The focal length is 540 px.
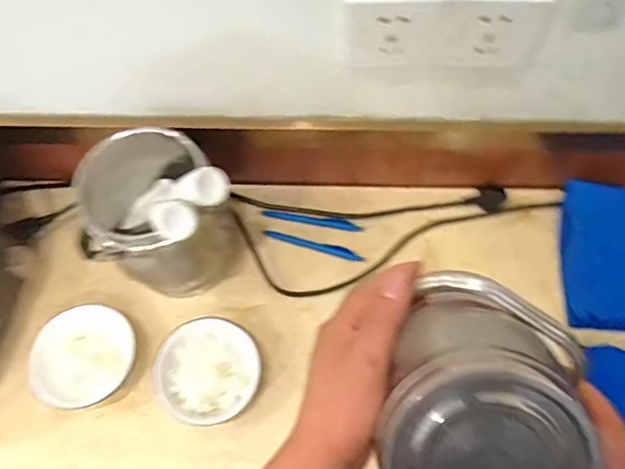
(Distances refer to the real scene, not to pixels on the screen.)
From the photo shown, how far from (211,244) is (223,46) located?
0.226 m

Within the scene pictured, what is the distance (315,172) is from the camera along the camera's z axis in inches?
27.74

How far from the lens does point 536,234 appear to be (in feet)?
2.208

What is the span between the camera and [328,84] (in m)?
0.556

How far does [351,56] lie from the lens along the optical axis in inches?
20.27

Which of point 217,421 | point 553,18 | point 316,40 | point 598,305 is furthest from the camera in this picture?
point 598,305

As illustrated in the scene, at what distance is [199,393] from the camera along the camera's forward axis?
1.977 feet

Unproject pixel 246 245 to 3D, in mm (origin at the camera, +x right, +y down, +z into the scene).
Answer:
(-85, 14, 690)

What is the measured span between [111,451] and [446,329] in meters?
0.412

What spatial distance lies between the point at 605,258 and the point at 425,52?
13.90 inches

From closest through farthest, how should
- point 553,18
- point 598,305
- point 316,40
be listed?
point 553,18
point 316,40
point 598,305

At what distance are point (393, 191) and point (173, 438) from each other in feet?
1.315

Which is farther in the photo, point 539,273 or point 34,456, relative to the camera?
point 539,273

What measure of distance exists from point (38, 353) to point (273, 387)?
26.6cm

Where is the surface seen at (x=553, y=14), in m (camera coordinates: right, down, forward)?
(0.207, -0.189, 0.463)

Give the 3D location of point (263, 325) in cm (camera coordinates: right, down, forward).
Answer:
(-6.0, 11.2, 66.3)

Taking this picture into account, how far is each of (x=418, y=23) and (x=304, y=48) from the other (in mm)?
118

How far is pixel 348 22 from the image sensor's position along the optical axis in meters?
0.478

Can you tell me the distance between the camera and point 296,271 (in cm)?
69.6

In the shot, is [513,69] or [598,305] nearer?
[513,69]

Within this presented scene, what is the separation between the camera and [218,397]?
23.79 inches

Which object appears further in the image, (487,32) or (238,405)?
(238,405)

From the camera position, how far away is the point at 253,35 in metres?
0.545
